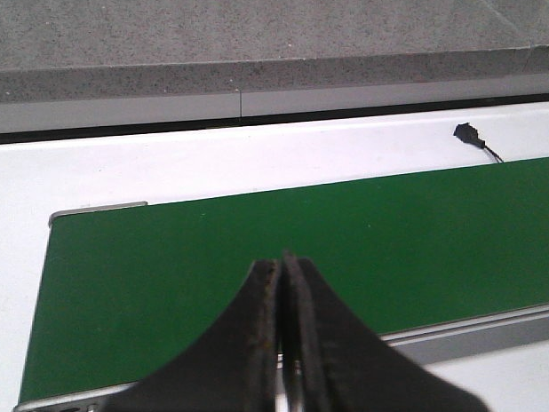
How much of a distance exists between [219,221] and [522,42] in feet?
1.528

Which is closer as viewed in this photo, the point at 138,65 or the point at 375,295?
the point at 375,295

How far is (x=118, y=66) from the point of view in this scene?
474 mm

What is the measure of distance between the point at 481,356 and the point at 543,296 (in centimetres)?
7.4

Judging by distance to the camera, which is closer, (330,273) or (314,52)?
(330,273)

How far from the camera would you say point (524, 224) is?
1.240ft

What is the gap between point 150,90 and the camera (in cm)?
50.3

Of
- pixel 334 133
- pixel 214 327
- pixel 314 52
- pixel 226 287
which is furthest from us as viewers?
pixel 334 133

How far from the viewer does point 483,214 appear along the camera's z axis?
38.5 cm

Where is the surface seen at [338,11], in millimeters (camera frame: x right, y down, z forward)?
(88, -269, 592)

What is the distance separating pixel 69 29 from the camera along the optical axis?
52.1 cm

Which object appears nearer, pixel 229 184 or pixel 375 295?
pixel 375 295

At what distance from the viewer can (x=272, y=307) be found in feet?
0.302

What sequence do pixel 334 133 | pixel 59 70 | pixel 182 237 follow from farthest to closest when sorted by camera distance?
pixel 334 133, pixel 59 70, pixel 182 237

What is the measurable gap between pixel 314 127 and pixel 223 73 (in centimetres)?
14.2

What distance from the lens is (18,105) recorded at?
0.498 m

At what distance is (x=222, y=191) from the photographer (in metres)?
0.485

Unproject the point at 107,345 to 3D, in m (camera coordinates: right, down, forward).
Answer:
(-0.109, 0.092, 0.294)

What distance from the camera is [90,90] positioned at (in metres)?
0.491

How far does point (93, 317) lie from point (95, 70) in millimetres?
288

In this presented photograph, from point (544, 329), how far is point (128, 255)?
336mm

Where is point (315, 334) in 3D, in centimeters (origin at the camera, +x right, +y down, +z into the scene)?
(0.7, 2.2, 7.7)
